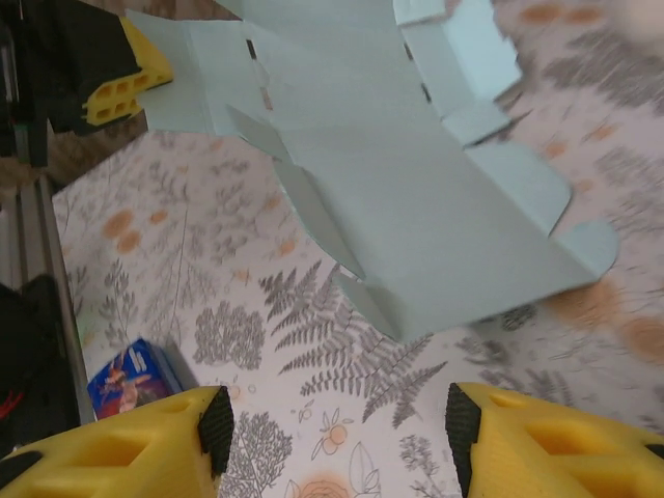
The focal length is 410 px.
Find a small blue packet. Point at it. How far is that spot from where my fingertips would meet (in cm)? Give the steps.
Where the fingertips would meet: at (340, 403), depth ~ 9.3 cm
Small blue packet: at (134, 379), depth ~ 27.5 cm
Ahead = object depth - fingertip depth = 27.5 - 9.3 = 18.2 cm
Right of the fingertips ~ -13.9 cm
Down from the fingertips ~ 5.4 cm
Distance = sqrt(ahead**2 + right**2 + down**2) = sqrt(18.2**2 + (-13.9)**2 + 5.4**2) = 23.5 cm
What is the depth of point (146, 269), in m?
0.380
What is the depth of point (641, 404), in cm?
20.3
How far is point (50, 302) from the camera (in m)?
0.384
